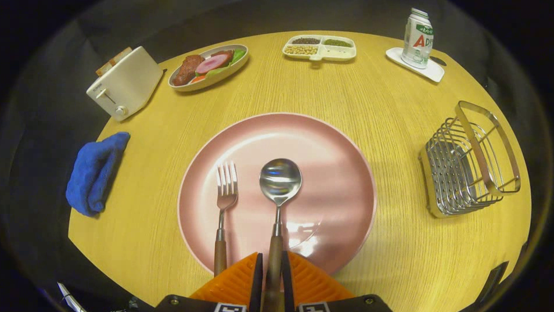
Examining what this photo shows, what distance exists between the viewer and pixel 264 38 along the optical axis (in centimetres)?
41.0

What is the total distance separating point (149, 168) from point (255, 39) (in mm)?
452

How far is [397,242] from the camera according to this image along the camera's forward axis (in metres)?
0.145

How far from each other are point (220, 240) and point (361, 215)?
132 millimetres

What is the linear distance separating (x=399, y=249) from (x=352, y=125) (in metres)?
0.181

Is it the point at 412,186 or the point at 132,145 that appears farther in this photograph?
the point at 132,145

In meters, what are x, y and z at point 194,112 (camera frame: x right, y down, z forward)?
(-0.144, -0.092, 0.301)

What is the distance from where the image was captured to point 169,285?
0.159 meters

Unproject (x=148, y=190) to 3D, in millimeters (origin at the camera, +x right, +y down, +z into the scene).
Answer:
(-204, 56, 241)

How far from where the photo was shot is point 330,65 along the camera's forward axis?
0.291m

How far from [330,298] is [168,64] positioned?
0.727m

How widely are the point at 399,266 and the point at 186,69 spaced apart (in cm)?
52.3

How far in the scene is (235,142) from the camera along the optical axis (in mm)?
220

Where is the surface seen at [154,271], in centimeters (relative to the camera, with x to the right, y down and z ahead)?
(-17.8, 18.3, 17.2)

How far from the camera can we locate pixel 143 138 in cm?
30.7

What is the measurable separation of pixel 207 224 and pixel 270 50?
1.338 ft

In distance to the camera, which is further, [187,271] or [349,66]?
[349,66]

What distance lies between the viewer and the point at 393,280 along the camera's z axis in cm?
12.1

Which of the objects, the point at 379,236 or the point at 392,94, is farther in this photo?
the point at 392,94

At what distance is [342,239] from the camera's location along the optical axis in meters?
0.142

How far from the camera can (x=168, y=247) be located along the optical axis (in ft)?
0.606
